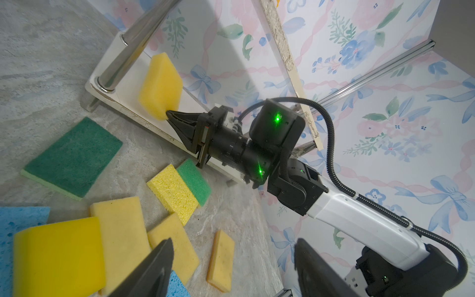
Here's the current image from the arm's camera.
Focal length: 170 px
> If the image were flipped only top to bottom, which side of the bright yellow sponge at x=58, y=258 would the pale yellow sponge at x=162, y=87 be on, right or left?
Right
> Suppose the green sponge at x=68, y=167 stays put and the pale yellow sponge at x=162, y=87 gets nudged toward it. Seen from the camera, does the pale yellow sponge at x=162, y=87 slide left or right?
Left
> If your eyes travel down the frame, which of the pale yellow sponge at x=162, y=87 or the bright yellow sponge at x=58, y=258 is the final one they meet?
The bright yellow sponge
> For which would a laser rangefinder at the camera measure a longer light flight time: the bright yellow sponge at x=58, y=258 or the pale yellow sponge at x=162, y=87?
The pale yellow sponge
> Would a person facing the camera need to reach to their left to get the bright yellow sponge at x=58, y=258?
No
